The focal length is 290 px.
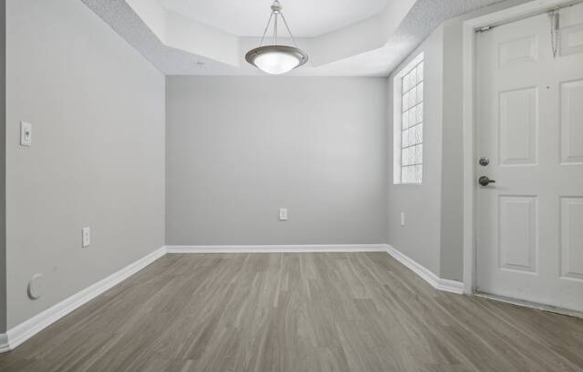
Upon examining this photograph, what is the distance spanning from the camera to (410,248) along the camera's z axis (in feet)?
9.58

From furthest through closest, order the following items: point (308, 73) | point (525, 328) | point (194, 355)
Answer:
point (308, 73) > point (525, 328) > point (194, 355)

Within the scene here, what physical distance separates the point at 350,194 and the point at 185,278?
209 cm

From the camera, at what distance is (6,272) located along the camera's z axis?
1.45 metres

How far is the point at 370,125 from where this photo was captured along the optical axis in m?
3.57

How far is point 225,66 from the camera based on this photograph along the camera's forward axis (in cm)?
324

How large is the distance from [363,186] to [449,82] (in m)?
1.57

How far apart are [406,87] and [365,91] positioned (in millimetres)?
501

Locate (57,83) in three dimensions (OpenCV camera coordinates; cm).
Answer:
(-149, -65, 181)

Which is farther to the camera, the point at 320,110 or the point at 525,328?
the point at 320,110

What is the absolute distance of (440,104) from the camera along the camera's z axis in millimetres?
2344

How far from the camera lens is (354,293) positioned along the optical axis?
221cm

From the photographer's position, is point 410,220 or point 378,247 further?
point 378,247

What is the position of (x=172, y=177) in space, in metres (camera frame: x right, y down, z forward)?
(-1.45, -0.11, 3.49)

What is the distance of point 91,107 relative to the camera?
2.15 metres

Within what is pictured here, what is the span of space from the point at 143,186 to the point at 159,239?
724 millimetres

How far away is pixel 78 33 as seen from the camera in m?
2.00

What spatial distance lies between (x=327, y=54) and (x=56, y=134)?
8.57 feet

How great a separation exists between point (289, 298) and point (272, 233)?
146cm

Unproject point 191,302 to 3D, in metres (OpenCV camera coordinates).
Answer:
(-0.71, 0.83, 2.04)

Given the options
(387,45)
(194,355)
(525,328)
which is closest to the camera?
(194,355)

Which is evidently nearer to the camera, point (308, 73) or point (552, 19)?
point (552, 19)

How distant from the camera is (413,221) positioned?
9.36 feet
